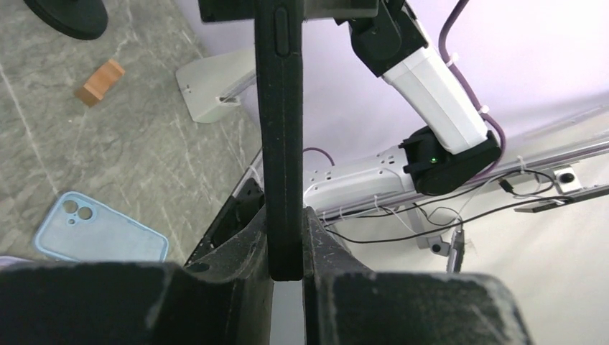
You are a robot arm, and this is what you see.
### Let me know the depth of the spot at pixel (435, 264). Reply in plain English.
Maybe 106.9 centimeters.

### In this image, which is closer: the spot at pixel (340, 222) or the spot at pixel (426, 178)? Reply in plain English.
The spot at pixel (426, 178) is nearer the lens.

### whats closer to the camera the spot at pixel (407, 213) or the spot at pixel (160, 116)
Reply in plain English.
Pretty sure it's the spot at pixel (160, 116).

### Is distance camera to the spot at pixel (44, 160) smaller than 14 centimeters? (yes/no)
No

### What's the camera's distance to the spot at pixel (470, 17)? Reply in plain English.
64.1 centimeters from the camera.

